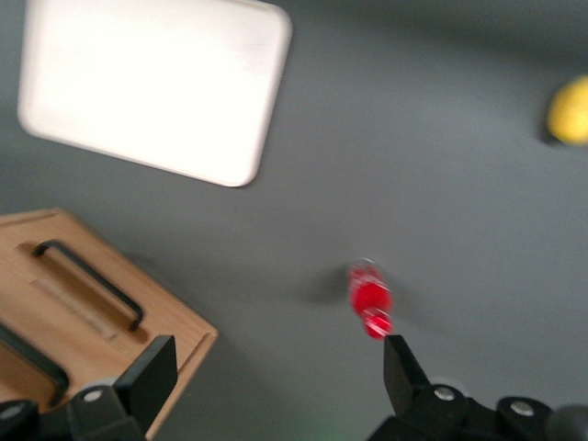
(1) Give me the depth of the bottle. Round it.
Solution: 45 centimeters
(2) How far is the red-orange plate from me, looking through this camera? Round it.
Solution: not in frame
